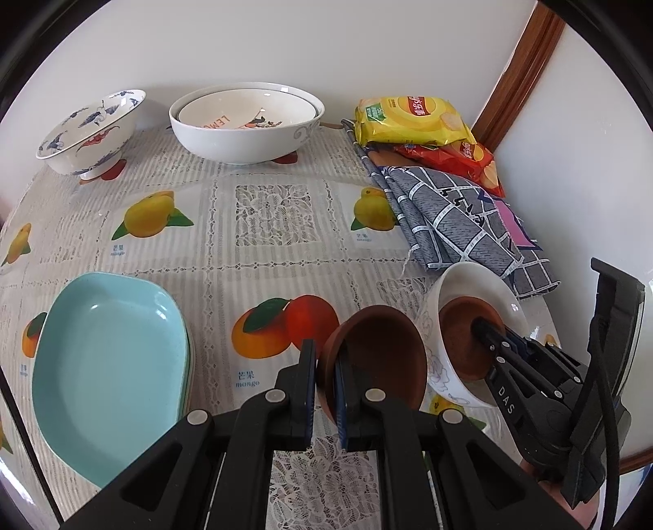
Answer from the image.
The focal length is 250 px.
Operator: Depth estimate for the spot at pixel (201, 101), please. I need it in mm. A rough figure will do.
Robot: around 253 millimetres
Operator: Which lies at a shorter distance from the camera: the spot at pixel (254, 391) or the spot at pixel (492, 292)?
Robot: the spot at pixel (254, 391)
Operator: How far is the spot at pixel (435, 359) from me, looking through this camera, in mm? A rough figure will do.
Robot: around 149 millimetres
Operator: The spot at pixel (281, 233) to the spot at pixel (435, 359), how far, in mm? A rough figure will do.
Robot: around 170 millimetres
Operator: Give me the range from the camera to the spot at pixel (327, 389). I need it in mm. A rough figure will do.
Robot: around 97 millimetres
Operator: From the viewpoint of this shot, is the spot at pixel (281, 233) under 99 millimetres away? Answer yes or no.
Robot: no
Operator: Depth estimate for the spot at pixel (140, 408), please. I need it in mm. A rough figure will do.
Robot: around 122 millimetres
